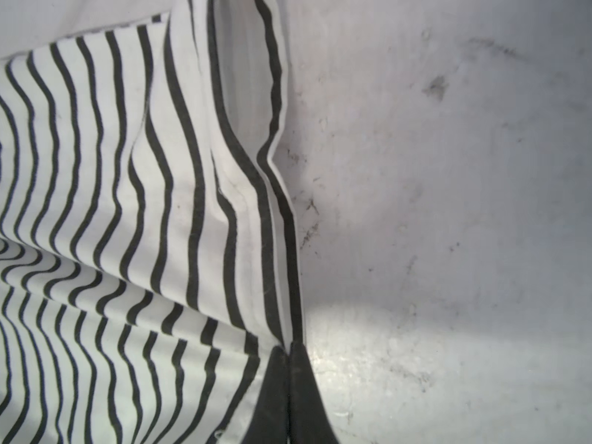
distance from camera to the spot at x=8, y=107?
Approximately 15.1 centimetres.

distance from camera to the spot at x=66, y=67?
Approximately 13.5 centimetres.

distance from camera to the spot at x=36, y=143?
Approximately 15.1 centimetres.

